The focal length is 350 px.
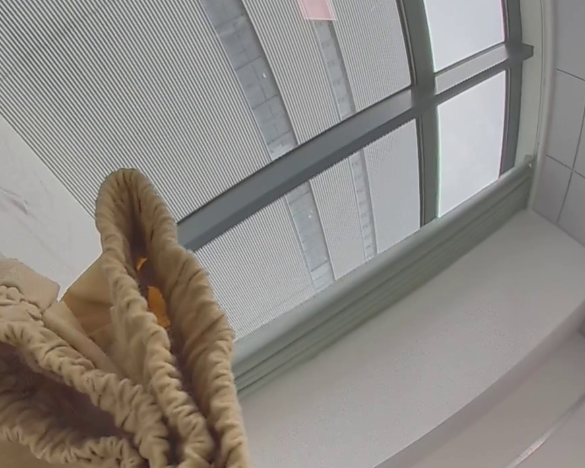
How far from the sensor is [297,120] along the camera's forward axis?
1.562 m

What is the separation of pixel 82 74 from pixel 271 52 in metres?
0.697

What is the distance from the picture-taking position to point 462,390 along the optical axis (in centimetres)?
186.3

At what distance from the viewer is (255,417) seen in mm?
1788

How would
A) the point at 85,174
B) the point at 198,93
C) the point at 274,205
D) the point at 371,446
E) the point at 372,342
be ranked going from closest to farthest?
the point at 85,174 < the point at 198,93 < the point at 274,205 < the point at 371,446 < the point at 372,342

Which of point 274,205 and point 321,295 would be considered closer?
point 274,205

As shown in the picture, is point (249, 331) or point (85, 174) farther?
point (249, 331)

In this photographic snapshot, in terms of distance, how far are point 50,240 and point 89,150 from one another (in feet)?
2.082

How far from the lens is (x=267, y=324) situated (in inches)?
71.65

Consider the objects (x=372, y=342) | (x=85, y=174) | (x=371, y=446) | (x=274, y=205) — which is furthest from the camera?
(x=372, y=342)

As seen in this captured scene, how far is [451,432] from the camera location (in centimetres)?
205.4

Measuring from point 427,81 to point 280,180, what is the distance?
960mm

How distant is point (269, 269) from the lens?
67.96 inches

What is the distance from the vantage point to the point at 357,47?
1525mm

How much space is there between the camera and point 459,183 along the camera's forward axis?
2.199 meters

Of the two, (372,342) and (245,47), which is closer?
(245,47)

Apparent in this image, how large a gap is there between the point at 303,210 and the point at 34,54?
1.226 m

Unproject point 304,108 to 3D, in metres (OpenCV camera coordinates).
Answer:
(0.065, -0.536, 1.547)

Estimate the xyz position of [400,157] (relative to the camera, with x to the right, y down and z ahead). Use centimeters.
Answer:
(55.6, -39.6, 187.0)

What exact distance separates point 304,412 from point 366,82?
1.697m

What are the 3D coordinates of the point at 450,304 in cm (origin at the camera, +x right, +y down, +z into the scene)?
(98.6, 38.6, 213.8)

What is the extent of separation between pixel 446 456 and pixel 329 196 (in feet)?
6.020

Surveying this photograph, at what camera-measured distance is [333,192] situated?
172.1 centimetres
